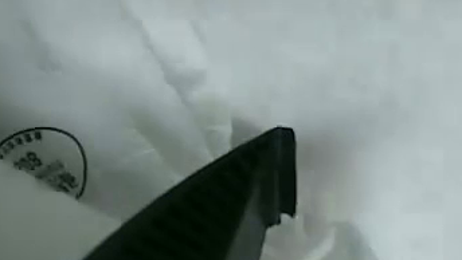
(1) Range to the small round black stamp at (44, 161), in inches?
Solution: 7.2 in
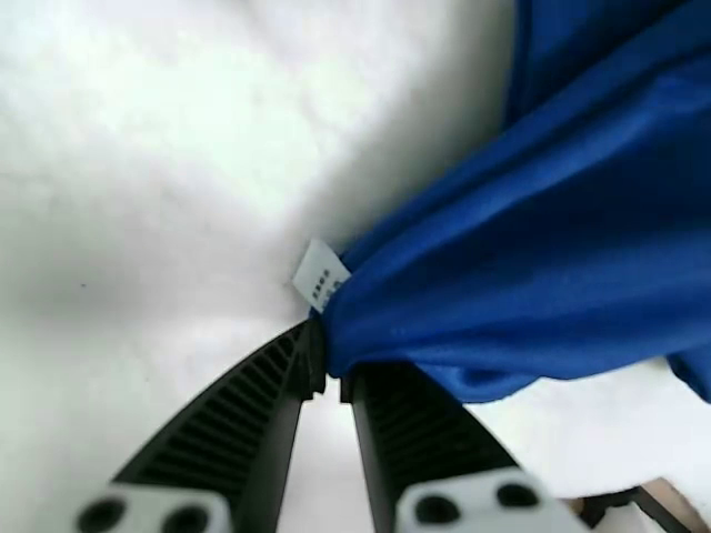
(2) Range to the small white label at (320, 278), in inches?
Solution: 4.6 in
